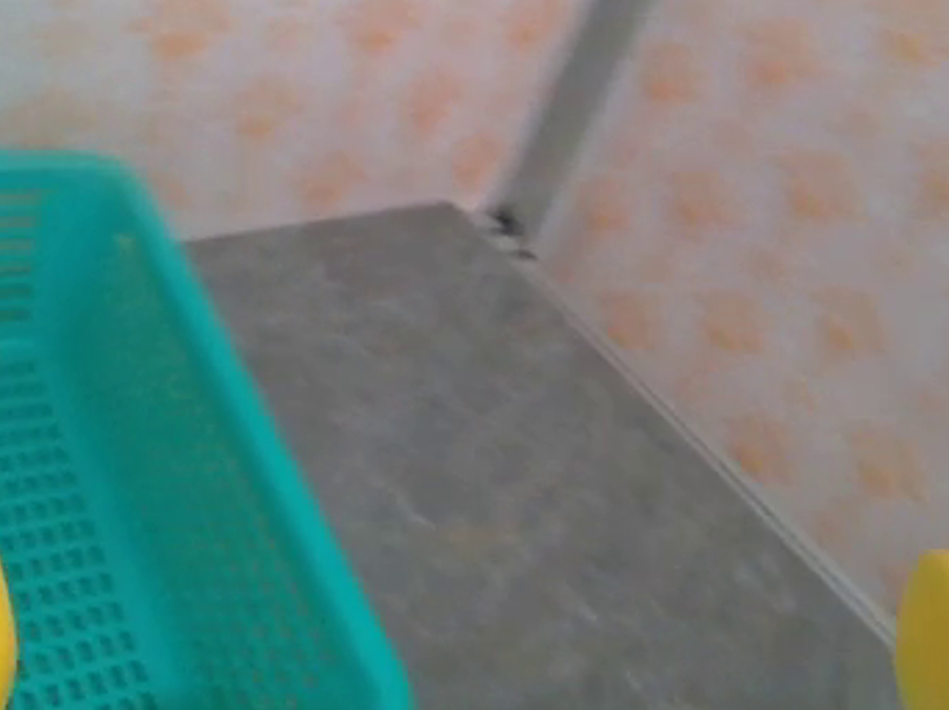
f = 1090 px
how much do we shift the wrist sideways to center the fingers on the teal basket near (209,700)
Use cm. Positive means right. -10
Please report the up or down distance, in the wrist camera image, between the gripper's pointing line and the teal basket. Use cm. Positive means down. +31
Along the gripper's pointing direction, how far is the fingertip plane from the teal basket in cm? 24
